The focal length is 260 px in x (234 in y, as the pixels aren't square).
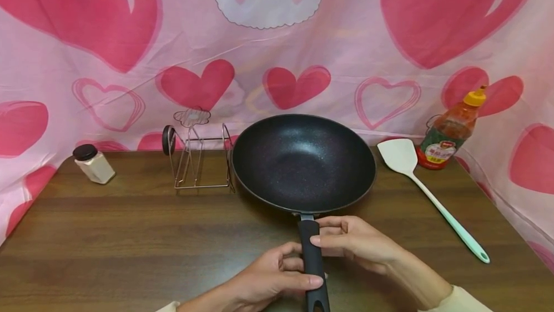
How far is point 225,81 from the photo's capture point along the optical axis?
542 millimetres

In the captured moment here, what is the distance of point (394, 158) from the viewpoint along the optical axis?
0.655m

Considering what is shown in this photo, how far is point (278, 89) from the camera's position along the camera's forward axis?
0.594m

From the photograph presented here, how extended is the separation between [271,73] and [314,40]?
115 mm

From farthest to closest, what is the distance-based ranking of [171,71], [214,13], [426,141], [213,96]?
[426,141], [213,96], [171,71], [214,13]

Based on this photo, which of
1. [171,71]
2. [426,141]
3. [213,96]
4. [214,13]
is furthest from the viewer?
[426,141]

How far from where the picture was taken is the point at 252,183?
2.024ft

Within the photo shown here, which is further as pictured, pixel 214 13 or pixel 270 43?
pixel 270 43

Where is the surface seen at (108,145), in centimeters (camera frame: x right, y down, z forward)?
(-43.5, -2.8, 63.9)

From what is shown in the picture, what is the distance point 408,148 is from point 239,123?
43.0 cm

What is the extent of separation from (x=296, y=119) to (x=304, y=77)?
149 millimetres

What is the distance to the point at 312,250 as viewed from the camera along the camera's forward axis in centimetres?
40.6

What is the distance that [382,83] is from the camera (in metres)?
0.588

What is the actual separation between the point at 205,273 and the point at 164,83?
40.7cm

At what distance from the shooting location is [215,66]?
1.635ft

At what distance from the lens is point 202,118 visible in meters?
0.627

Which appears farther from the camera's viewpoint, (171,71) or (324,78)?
(324,78)

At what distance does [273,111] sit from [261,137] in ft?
0.280

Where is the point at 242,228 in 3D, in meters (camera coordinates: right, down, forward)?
(-0.071, 0.161, 0.527)

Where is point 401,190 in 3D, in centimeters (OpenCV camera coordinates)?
(28.1, 8.5, 61.1)

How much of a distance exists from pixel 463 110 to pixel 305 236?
1.438 feet

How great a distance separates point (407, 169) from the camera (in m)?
0.645

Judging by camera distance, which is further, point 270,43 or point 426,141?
point 426,141
